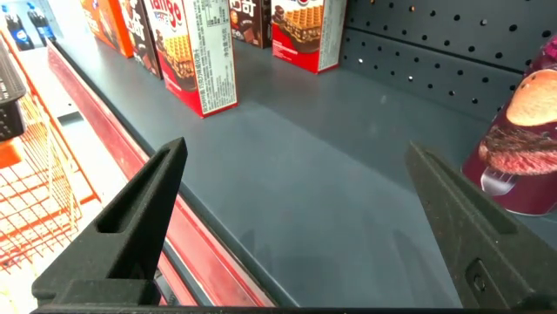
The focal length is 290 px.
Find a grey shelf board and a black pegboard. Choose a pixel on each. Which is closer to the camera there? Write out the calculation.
Grey shelf board: pixel (298, 188), depth ≈ 25.1 cm
Black pegboard: pixel (471, 86), depth ≈ 33.4 cm
Depths: 25.1 < 33.4
Closer to the camera: grey shelf board
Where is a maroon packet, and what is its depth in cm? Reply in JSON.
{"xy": [509, 166], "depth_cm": 22.5}
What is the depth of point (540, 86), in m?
0.20
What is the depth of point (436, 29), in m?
0.33
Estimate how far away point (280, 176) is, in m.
0.26
